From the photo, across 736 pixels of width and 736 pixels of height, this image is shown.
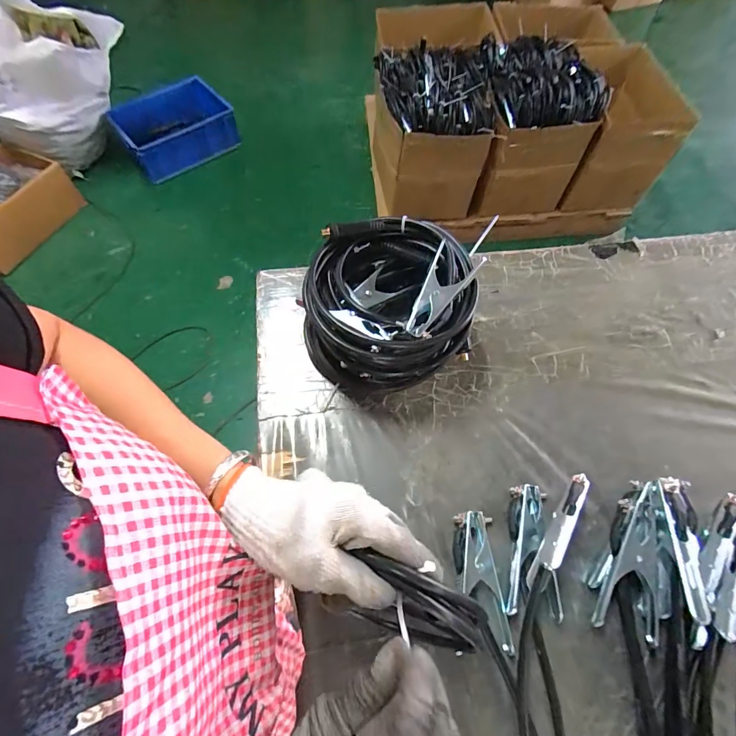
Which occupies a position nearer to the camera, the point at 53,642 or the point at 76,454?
the point at 53,642

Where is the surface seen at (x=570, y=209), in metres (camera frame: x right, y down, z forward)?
(0.738, -0.576, 1.465)

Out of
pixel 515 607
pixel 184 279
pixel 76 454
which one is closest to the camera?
pixel 76 454

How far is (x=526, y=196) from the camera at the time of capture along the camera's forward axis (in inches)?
55.90

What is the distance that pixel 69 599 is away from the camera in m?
0.164

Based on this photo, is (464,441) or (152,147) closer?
(464,441)

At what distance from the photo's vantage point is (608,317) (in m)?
0.591

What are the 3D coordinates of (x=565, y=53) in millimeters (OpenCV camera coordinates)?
(613, -975, 1247)

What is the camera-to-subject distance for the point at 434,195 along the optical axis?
4.730ft

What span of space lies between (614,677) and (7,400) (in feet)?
1.833

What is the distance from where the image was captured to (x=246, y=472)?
0.931ft

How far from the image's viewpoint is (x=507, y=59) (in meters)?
1.232

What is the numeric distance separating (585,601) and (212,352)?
1.319 meters

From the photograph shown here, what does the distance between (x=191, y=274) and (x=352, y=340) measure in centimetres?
147.4

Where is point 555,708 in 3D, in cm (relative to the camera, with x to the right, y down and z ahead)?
(18.5, 33.5, 39.6)

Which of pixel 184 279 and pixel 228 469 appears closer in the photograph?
pixel 228 469

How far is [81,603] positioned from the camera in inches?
6.56

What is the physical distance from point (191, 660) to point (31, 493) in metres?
0.116

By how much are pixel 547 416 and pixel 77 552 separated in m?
0.502

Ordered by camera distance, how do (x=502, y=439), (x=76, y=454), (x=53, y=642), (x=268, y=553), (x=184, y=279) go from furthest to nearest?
1. (x=184, y=279)
2. (x=502, y=439)
3. (x=268, y=553)
4. (x=76, y=454)
5. (x=53, y=642)

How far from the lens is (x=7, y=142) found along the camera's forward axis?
1700 mm

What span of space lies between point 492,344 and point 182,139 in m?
1.880

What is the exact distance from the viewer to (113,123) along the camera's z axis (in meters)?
1.851
